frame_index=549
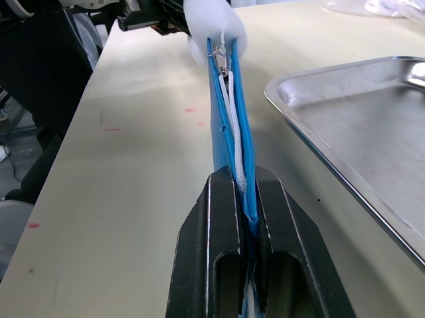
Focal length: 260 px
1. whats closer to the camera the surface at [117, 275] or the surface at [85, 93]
The surface at [117, 275].
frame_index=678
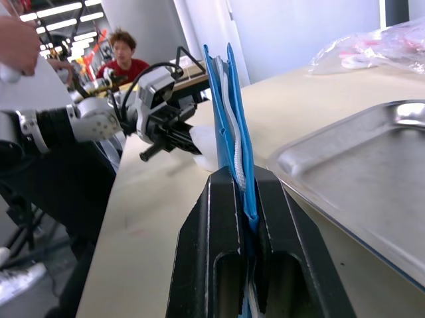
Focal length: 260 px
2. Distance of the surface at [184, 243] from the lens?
~6.2 centimetres.
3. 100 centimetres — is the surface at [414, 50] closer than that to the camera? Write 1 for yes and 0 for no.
1
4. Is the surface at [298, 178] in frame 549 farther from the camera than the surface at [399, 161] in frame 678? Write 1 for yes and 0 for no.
0
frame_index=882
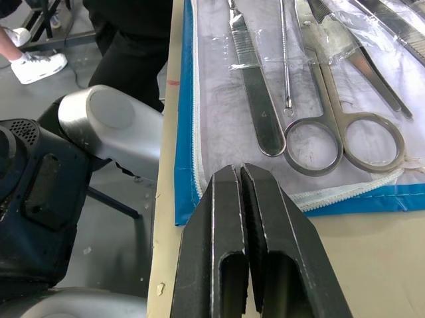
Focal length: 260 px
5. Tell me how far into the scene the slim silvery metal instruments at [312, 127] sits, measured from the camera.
~11.2 centimetres.
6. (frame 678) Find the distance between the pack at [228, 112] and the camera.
~9.7 centimetres.
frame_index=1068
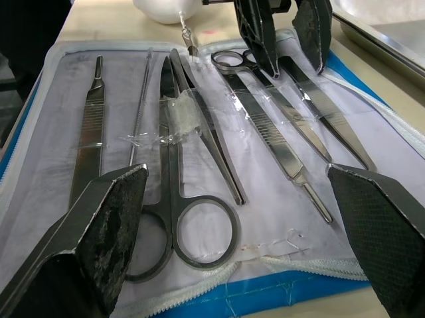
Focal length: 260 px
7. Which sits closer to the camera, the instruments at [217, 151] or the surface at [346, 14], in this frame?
The instruments at [217, 151].
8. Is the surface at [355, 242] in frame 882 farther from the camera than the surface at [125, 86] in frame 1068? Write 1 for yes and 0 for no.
0
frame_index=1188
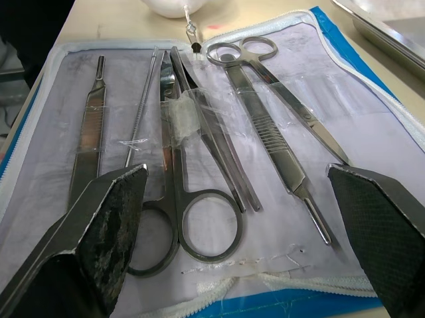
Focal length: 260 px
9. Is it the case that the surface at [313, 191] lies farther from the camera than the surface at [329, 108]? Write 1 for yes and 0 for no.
0
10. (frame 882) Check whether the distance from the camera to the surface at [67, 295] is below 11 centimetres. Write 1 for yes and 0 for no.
0
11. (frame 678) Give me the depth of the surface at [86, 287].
~22.3 centimetres.
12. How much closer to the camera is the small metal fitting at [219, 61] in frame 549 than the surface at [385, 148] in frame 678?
14.7 centimetres.
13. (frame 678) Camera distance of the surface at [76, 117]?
~38.3 centimetres.
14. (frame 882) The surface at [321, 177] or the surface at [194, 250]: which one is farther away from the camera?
The surface at [321, 177].
